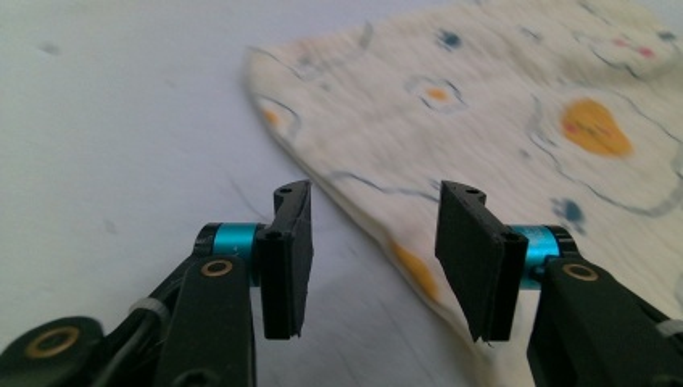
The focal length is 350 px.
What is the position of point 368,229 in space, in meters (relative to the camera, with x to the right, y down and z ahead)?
(0.010, 0.014, 0.127)

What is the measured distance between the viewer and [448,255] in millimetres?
92

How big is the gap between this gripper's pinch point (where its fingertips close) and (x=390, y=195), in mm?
27

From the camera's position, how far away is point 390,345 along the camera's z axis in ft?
0.349

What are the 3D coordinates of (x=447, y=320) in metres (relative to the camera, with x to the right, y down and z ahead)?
(0.035, 0.041, 0.113)

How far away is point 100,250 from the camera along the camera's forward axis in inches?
4.31

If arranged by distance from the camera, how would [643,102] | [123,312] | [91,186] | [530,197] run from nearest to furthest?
[123,312] → [91,186] → [530,197] → [643,102]

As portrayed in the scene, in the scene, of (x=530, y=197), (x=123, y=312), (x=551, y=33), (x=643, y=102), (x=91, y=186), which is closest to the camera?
(x=123, y=312)

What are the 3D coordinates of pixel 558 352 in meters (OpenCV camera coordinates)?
(0.040, 0.029, 0.063)

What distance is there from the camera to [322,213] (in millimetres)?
128

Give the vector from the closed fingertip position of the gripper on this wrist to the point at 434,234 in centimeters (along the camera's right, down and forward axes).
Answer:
(2.4, 0.9, 1.8)

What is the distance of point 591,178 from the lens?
6.29 inches

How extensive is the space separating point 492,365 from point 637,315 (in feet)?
0.201

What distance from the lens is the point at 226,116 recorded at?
14.7 cm

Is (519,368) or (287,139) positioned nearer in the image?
(519,368)

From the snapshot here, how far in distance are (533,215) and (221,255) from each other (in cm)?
12.6

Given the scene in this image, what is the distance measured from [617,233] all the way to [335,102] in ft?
0.434

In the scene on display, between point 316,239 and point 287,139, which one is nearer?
point 316,239

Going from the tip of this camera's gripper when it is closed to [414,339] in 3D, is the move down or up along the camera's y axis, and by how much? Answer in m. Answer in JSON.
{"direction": "down", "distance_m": 0.039}

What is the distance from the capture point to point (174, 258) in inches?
4.38

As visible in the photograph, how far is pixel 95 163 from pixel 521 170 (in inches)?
6.80

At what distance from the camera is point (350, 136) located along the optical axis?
0.496 feet

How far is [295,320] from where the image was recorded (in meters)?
0.075

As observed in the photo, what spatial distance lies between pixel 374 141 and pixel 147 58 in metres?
0.112

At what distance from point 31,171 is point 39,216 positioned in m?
0.020

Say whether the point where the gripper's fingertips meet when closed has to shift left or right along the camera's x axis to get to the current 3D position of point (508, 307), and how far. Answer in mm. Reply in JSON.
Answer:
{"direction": "right", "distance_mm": 24}

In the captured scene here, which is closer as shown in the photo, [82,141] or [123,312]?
[123,312]
